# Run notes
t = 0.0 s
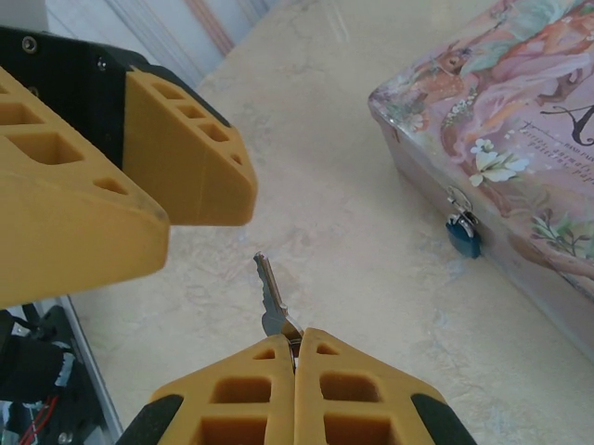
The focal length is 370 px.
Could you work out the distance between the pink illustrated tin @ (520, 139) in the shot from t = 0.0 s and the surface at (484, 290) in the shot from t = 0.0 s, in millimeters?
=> roughly 110 millimeters
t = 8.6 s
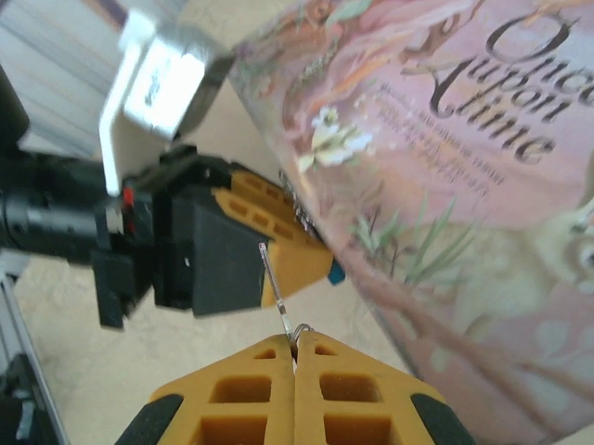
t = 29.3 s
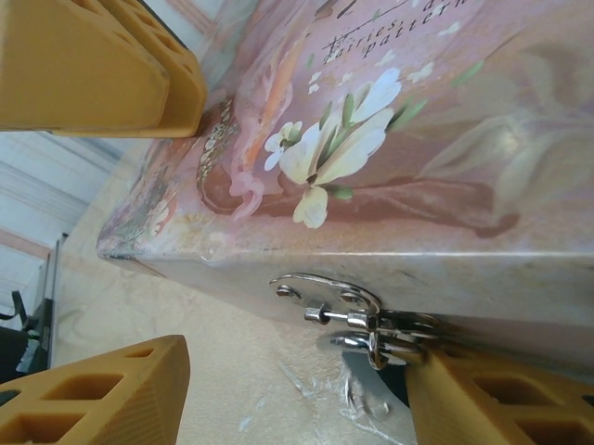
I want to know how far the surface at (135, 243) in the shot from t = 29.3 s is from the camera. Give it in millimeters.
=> roughly 111 millimeters
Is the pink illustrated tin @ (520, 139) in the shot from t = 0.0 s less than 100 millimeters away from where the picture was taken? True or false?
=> false
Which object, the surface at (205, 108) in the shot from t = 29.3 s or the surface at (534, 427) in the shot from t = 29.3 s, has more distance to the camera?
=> the surface at (205, 108) in the shot from t = 29.3 s
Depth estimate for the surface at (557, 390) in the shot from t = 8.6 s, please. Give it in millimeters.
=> roughly 88 millimeters
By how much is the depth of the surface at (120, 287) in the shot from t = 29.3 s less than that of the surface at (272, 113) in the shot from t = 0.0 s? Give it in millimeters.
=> 152 millimeters
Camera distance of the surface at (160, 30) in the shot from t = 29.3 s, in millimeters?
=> roughly 126 millimeters
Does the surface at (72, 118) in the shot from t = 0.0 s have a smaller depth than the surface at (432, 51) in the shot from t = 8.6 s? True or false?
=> true
